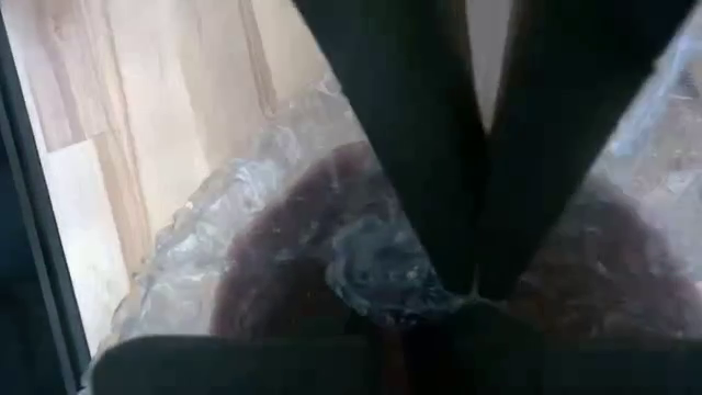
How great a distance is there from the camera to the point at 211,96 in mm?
154

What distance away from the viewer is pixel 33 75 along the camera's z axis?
0.536ft

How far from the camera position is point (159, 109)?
158mm

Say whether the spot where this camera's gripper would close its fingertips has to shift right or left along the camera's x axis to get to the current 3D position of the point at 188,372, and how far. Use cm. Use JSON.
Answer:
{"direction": "left", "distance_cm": 2.7}

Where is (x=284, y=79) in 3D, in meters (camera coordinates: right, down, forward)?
(-0.028, -0.050, 0.148)

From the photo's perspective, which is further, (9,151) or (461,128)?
(9,151)

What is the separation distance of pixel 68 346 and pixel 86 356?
10 mm

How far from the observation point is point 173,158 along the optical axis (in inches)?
6.23

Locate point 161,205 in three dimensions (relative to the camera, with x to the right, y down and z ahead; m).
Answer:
(-0.086, 0.003, 0.160)

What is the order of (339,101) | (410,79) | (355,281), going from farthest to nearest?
1. (339,101)
2. (355,281)
3. (410,79)

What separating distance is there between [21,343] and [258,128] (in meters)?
0.164

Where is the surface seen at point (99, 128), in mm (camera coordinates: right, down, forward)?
(-116, -32, 162)

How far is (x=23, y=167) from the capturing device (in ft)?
0.553

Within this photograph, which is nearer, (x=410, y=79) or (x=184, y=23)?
(x=410, y=79)

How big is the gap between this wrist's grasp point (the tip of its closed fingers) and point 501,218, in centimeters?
5.5

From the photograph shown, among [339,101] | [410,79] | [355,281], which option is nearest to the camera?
[410,79]

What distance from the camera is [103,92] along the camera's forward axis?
160mm

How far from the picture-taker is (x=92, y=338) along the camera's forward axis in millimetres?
171

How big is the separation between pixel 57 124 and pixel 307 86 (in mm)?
121

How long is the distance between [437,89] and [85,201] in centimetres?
18.1

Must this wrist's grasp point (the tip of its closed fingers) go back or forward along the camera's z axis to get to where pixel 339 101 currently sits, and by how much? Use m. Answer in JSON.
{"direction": "forward", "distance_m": 0.031}

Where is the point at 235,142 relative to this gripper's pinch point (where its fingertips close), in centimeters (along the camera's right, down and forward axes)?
(-6.0, -4.3, 4.3)

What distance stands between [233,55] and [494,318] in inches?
5.58

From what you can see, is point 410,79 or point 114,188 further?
point 114,188

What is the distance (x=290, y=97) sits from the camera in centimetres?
14.8

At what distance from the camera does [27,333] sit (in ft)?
0.577

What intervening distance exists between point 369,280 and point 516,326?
0.106 feet
